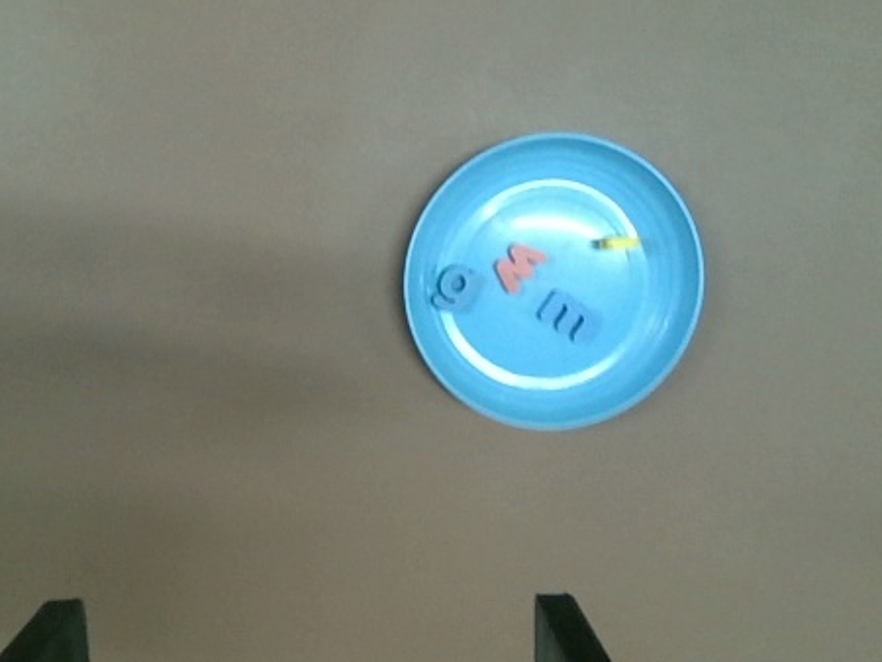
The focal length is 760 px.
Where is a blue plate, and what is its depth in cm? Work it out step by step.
Position in the image: (557, 281)
Opposite edges: (402, 282), (704, 282)
Size in pixels = 704 − 402 = 302 px
Real size ≈ 19.8 cm
Distance from the camera = focal length × real size / size in pixels = 760 × 19.8 / 302 = 49.8 cm
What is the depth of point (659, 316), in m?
0.514
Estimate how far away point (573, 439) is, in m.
0.545
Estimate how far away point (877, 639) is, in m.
0.553
